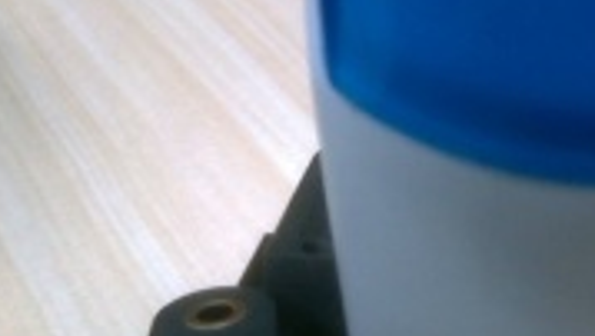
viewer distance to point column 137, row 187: 250 mm
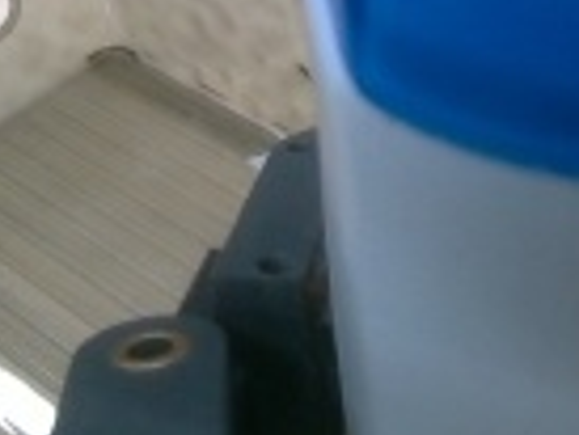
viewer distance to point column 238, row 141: 322 mm
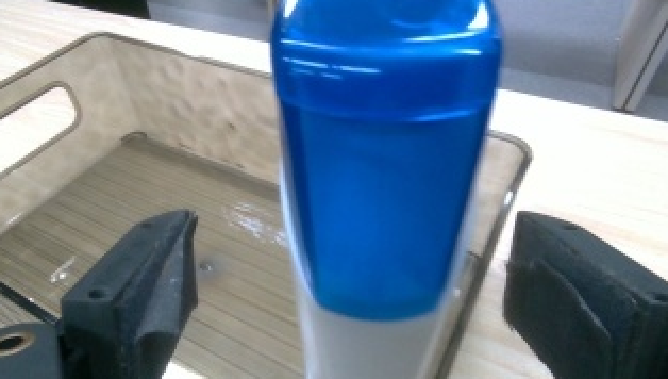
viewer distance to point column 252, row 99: 263 mm
